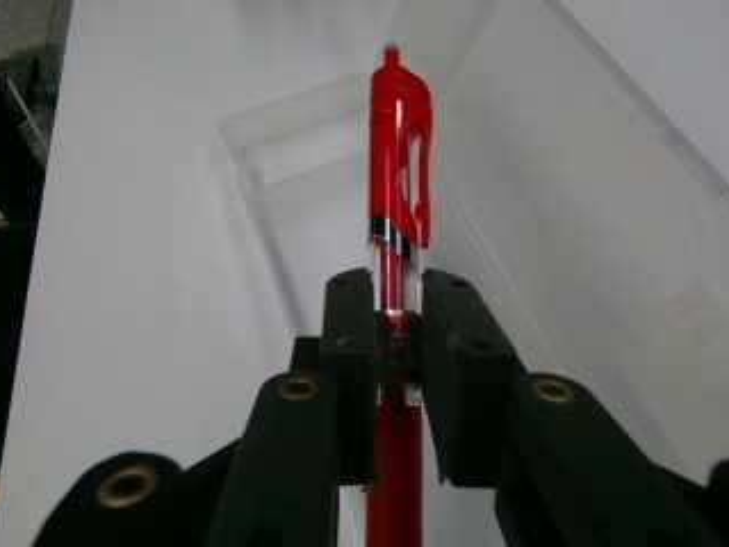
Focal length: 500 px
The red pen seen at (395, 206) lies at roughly 96 millimetres from the camera.
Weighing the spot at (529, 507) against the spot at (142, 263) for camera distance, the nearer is the spot at (529, 507).
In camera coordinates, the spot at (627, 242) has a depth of 200 millimetres.
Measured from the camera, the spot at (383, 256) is 93 millimetres away.
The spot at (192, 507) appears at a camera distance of 57 millimetres.
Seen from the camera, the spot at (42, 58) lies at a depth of 1377 millimetres.
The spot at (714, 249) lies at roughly 197 millimetres from the camera.
